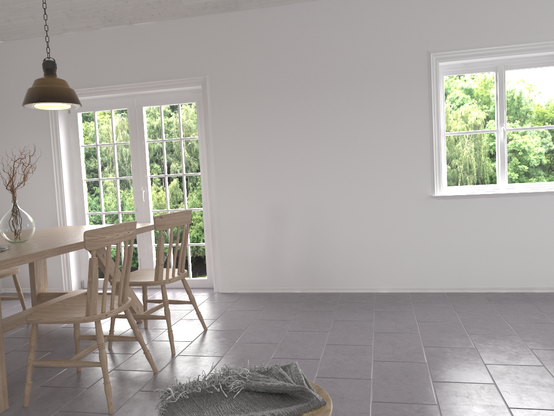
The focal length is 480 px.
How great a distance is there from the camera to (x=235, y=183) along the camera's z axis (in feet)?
15.0

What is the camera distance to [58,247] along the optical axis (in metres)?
2.86

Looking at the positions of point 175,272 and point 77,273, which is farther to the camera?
point 77,273

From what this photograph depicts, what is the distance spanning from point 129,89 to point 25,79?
117cm

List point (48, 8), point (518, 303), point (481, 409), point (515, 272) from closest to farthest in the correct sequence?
point (481, 409)
point (518, 303)
point (515, 272)
point (48, 8)

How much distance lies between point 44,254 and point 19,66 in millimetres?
3105

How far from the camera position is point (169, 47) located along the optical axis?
4600 mm

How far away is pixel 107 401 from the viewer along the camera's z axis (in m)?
2.33

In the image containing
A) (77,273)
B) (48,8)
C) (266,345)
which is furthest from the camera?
(77,273)

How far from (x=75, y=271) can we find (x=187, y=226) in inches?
94.1

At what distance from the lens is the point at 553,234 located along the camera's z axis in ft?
13.2

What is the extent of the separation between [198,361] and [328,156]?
87.3 inches

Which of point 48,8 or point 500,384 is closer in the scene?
point 500,384

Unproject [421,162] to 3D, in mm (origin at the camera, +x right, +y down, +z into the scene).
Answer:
(1267, -400, 4201)

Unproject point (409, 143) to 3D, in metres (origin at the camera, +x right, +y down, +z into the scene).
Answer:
(1.16, -0.57, 4.21)

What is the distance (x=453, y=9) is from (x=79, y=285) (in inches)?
179

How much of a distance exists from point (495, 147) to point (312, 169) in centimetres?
162

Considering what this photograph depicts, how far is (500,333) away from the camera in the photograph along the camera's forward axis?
3.14m

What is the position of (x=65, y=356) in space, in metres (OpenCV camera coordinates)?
(-1.39, 0.97, 3.14)

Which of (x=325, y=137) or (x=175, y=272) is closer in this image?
(x=175, y=272)

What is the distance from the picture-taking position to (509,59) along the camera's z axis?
13.6ft

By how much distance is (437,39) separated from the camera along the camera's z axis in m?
4.10

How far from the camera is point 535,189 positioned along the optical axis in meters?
4.19
